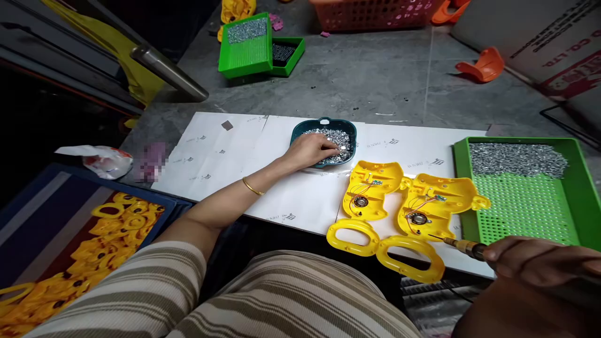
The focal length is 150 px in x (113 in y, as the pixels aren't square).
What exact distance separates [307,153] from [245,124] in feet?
0.884

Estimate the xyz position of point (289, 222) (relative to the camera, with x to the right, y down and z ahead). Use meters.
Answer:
(-0.031, 0.148, 0.319)

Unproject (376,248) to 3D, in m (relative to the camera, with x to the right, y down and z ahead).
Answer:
(0.127, 0.185, 0.267)

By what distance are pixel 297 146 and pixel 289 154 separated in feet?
0.075

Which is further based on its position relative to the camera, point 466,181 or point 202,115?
point 202,115

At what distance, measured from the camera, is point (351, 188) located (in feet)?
0.925

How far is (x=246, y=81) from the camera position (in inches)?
18.33

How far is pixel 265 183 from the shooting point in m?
0.260

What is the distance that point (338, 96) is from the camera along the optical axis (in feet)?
1.271

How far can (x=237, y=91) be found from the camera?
0.465 m

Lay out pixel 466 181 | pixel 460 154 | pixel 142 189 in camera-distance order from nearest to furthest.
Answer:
pixel 466 181 < pixel 460 154 < pixel 142 189

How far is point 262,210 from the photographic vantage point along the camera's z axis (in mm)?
341

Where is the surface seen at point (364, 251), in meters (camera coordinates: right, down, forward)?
(0.108, 0.193, 0.270)

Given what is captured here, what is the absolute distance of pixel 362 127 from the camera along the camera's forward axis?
1.151ft

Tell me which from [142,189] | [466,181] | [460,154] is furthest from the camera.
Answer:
[142,189]

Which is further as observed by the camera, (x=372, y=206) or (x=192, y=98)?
(x=192, y=98)

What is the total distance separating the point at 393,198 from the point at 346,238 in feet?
0.438

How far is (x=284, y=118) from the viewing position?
0.401 m

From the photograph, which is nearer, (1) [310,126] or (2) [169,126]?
(1) [310,126]

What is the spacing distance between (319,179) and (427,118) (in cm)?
29.3

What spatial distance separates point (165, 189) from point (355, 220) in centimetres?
49.1

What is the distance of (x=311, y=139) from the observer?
0.856 feet

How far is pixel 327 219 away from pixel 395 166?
0.188 metres
